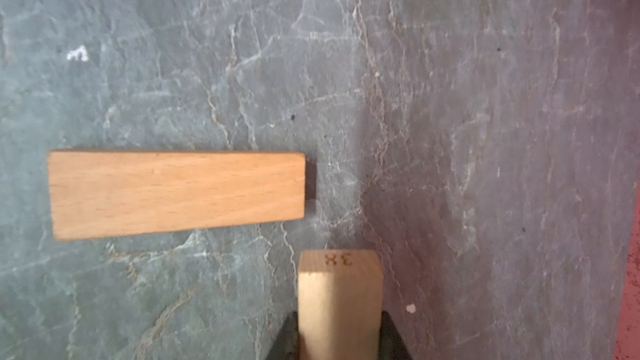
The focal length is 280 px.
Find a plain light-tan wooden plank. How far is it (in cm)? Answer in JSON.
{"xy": [115, 193], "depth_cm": 8.5}
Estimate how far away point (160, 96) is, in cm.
9.9
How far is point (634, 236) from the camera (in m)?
0.281
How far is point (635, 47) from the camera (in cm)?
23.8
